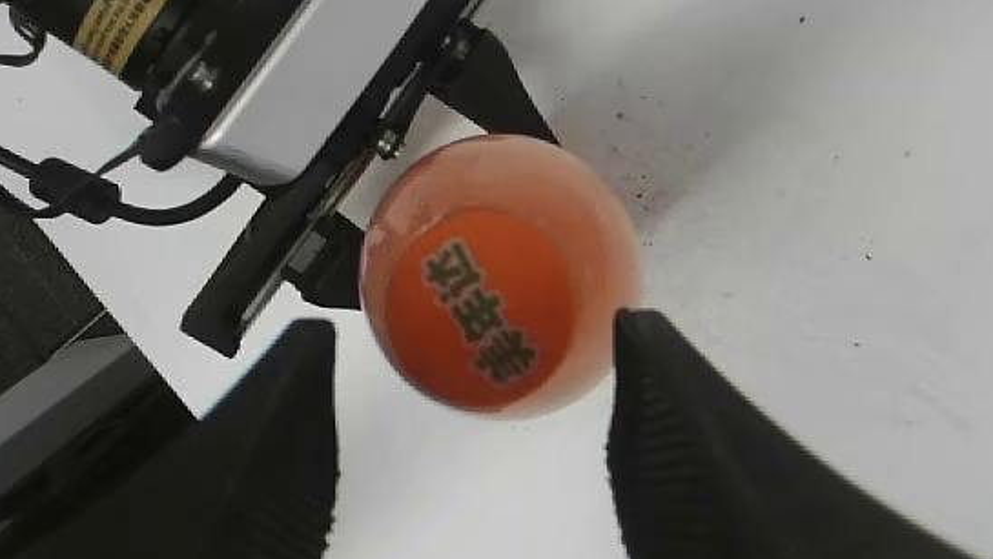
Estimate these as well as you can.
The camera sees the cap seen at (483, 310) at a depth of 0.13 meters.
